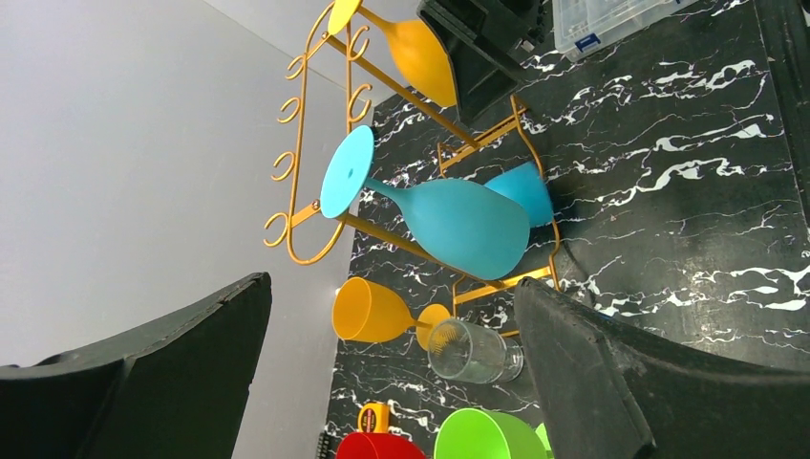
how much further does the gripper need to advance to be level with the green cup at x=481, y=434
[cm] 2.3 cm
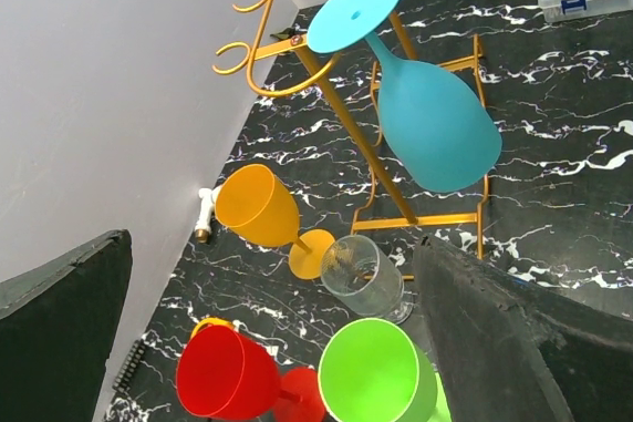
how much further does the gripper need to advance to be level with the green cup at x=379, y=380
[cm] 5.4 cm
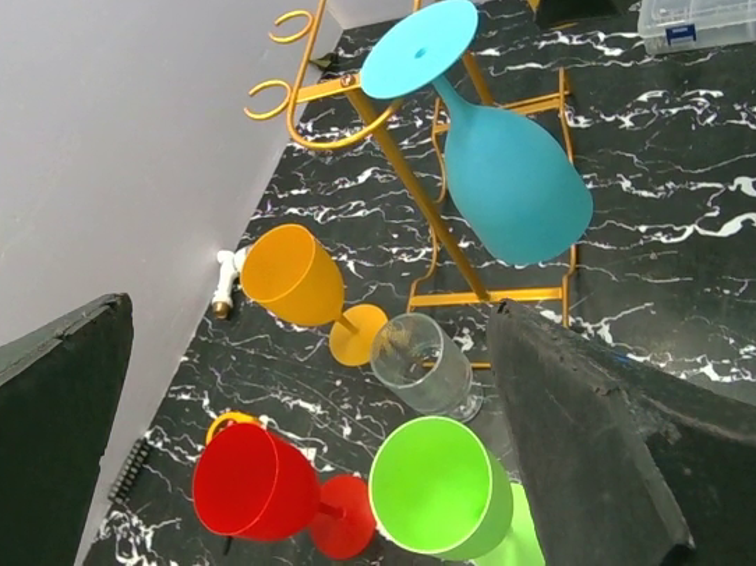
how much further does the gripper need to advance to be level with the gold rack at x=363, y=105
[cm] 21.6 cm
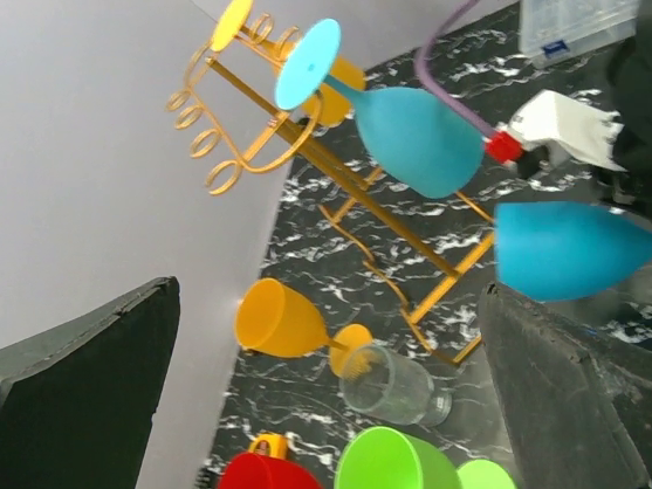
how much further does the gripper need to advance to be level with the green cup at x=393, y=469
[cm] 3.4 cm
